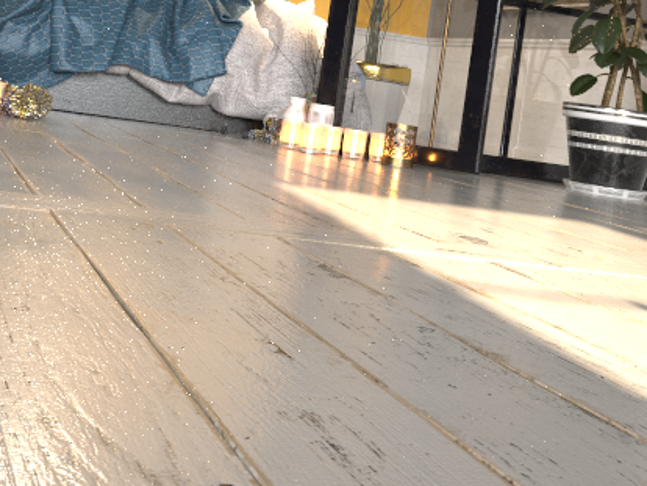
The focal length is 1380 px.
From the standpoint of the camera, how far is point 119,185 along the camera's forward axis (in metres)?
2.37

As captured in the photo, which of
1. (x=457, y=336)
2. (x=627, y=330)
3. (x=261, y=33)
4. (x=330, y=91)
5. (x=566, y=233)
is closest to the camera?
(x=457, y=336)

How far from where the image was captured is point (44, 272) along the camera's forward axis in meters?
1.33

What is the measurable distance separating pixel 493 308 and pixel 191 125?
3.83m

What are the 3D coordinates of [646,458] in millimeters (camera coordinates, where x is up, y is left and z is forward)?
(-138, -210, 942)

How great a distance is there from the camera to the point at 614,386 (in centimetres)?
119

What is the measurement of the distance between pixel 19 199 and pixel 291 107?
9.68 ft

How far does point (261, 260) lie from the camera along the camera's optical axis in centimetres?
168

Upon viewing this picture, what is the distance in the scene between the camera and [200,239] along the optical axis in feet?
5.83

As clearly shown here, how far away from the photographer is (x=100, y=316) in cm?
115

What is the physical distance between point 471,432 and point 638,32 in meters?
4.06

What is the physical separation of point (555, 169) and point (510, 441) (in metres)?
4.33

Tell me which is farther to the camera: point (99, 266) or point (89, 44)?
point (89, 44)

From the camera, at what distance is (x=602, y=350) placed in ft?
4.48

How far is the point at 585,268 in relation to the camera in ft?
6.93

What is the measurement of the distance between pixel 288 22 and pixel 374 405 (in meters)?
4.46

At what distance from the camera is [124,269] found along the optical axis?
1.42 metres

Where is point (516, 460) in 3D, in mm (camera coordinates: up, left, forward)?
(-131, -118, 883)

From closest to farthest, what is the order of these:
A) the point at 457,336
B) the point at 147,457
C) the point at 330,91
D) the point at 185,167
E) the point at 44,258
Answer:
the point at 147,457
the point at 457,336
the point at 44,258
the point at 185,167
the point at 330,91

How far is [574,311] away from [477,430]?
0.70 meters

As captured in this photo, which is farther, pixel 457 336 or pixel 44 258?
pixel 44 258

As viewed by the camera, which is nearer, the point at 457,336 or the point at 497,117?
the point at 457,336

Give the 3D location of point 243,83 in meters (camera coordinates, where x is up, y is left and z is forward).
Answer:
(0.59, 0.30, 5.15)
